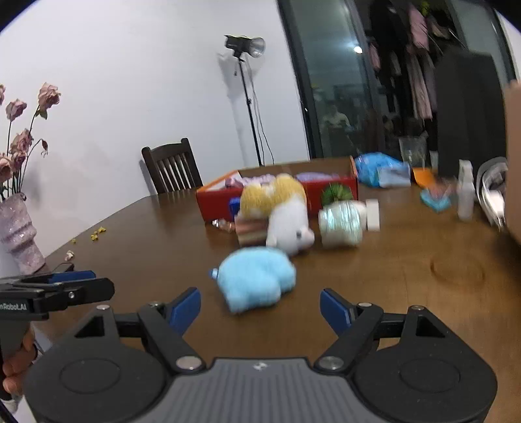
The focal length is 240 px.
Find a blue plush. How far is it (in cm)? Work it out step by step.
Pixel: (256, 277)
Edge pixels: (223, 294), (289, 259)
Size in the image = √((289 - 223)² + (294 - 259)²) = 75 px
Real size ≈ 8.2 cm
Distance from the camera = focal length × real size / size in the image = 240 × 8.2 / 75 = 26.2 cm
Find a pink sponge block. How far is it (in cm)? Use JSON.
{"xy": [249, 229], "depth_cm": 36.7}
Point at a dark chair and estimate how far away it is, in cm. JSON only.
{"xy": [172, 169], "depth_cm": 118.6}
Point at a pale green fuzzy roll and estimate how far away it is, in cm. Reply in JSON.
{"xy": [340, 223], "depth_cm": 30.7}
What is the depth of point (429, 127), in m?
2.513
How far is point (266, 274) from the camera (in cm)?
24.5
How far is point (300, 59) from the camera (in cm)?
163.4
